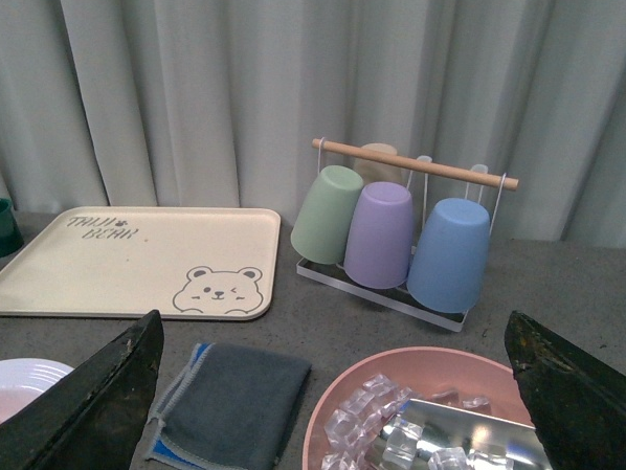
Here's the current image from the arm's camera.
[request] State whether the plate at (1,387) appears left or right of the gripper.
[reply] Left
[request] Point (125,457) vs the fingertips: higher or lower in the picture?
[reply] Lower
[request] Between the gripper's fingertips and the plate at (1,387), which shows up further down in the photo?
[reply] The plate at (1,387)
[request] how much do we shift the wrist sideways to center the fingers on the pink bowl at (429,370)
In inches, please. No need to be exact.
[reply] Right 4 inches
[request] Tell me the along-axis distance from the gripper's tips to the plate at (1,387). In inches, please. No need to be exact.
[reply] 7 inches
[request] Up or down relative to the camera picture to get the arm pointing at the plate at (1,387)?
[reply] Down
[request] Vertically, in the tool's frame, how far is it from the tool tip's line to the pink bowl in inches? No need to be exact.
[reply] Down 8 inches
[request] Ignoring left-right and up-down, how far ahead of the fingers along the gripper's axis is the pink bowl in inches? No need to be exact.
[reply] 6 inches
